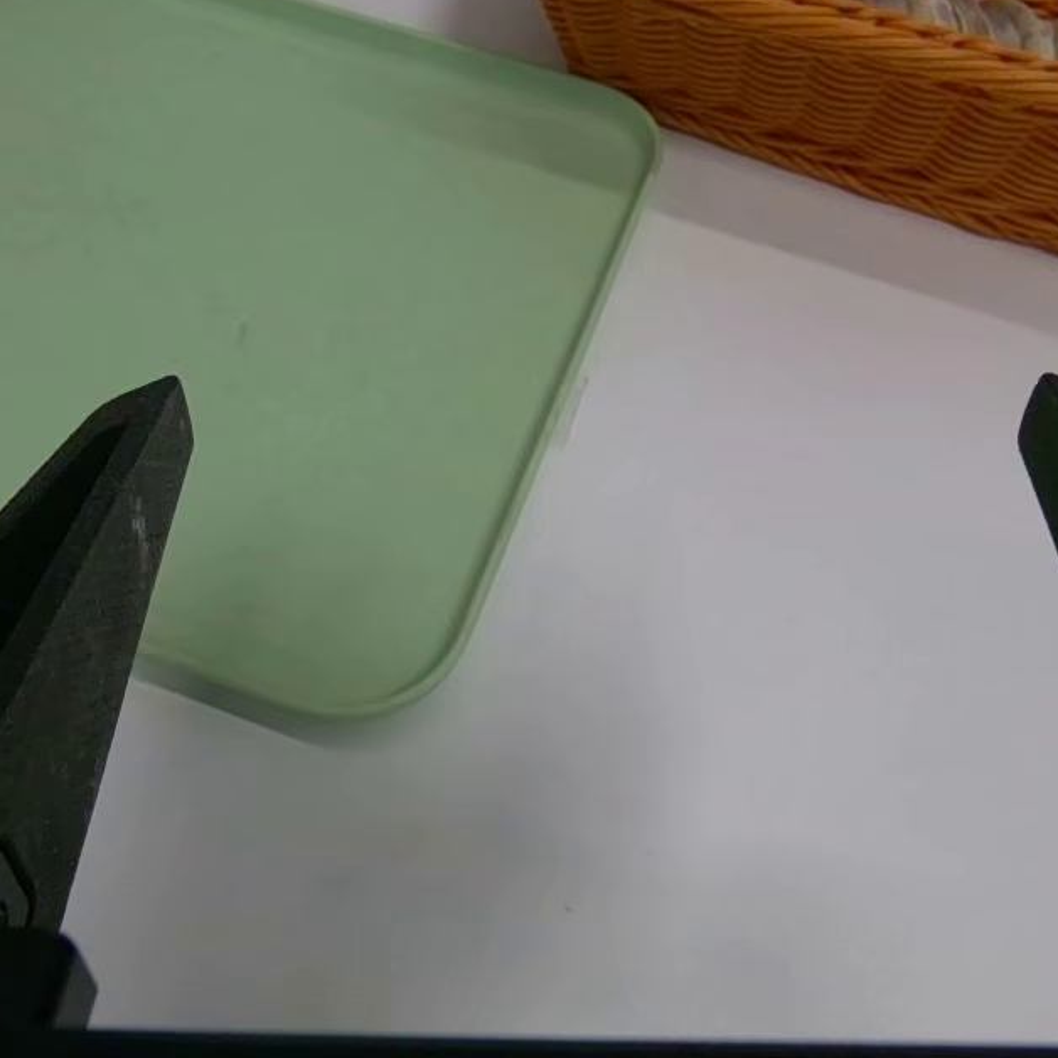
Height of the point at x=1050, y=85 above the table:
8.4 cm
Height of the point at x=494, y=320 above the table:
0.0 cm
